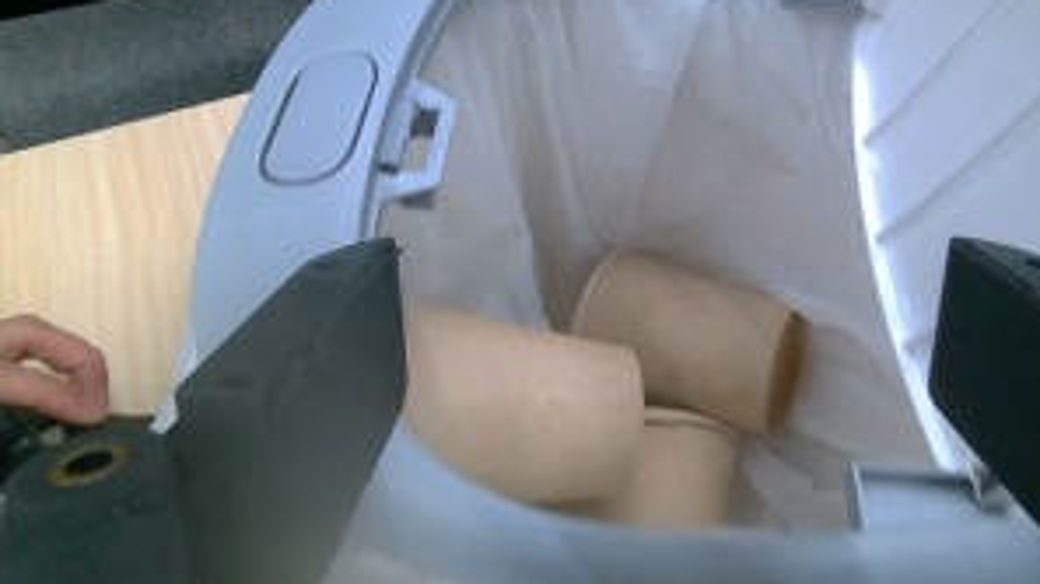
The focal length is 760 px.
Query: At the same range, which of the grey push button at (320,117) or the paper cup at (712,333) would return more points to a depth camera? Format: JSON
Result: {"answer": "the paper cup"}
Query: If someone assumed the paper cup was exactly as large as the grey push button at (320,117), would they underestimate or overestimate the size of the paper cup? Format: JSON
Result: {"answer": "underestimate"}
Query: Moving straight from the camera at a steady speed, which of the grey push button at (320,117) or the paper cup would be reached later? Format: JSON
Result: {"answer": "the paper cup"}
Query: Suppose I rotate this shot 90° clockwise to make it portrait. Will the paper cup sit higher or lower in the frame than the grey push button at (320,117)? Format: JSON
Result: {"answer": "lower"}
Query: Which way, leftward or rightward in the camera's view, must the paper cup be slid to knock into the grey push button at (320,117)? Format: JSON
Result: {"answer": "leftward"}
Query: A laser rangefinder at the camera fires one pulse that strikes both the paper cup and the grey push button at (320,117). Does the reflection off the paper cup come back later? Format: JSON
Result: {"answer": "yes"}
